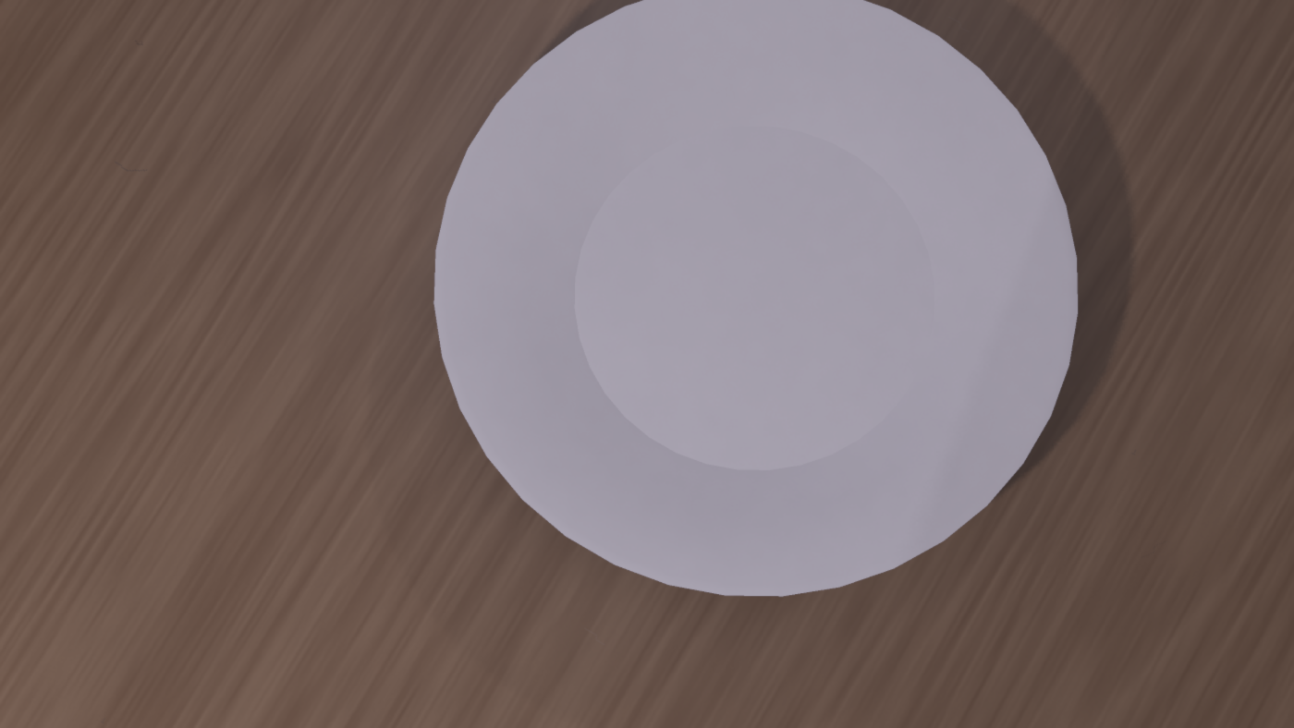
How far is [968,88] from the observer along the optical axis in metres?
0.987

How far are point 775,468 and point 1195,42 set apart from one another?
0.602 ft

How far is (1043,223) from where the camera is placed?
976 millimetres

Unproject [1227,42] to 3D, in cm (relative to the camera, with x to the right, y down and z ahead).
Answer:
(17.4, -9.6, 100.9)

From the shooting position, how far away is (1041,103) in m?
1.004

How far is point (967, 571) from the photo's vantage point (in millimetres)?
966

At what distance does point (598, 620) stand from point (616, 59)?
165 mm

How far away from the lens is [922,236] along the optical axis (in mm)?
989

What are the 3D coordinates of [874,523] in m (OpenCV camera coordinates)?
(0.064, 0.045, 0.955)

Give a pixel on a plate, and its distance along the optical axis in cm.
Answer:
(756, 291), 98.5 cm

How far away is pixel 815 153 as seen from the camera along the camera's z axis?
996 millimetres

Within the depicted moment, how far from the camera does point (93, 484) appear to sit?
974 mm

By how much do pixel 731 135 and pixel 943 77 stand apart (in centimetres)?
6.4

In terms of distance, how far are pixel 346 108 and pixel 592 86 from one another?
7.5 cm

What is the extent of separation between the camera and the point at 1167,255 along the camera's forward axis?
991 mm
